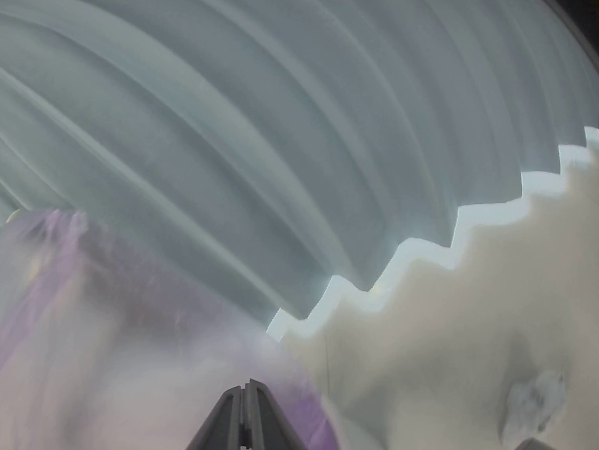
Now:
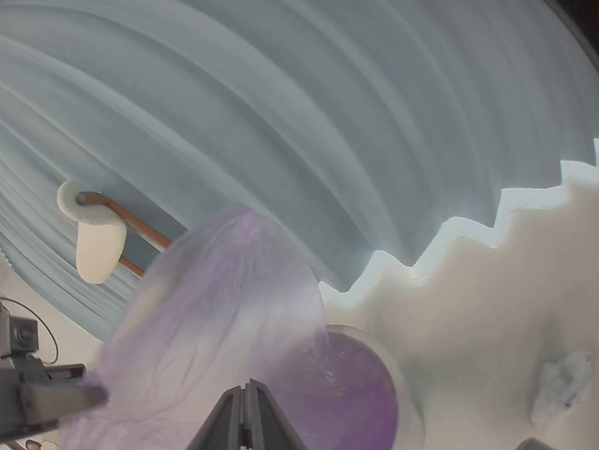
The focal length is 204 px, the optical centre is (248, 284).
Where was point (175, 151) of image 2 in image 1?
[126, 180]
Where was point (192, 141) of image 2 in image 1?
[140, 171]
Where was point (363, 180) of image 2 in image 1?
[313, 209]
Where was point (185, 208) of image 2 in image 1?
[136, 239]
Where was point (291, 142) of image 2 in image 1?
[242, 171]
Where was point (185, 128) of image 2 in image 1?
[133, 157]
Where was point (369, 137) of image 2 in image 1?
[320, 165]
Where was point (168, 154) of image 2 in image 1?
[119, 183]
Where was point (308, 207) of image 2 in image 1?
[260, 237]
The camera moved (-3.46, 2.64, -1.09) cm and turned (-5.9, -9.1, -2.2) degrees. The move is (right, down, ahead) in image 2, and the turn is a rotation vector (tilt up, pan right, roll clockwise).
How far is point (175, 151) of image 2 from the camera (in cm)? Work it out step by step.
Match in image 1: (126, 180)
Lens distortion: too large to triangulate
Depth ≈ 44.2 cm
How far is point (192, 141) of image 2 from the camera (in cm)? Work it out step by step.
Match in image 1: (140, 171)
Lens distortion: too large to triangulate
Depth ≈ 35.7 cm
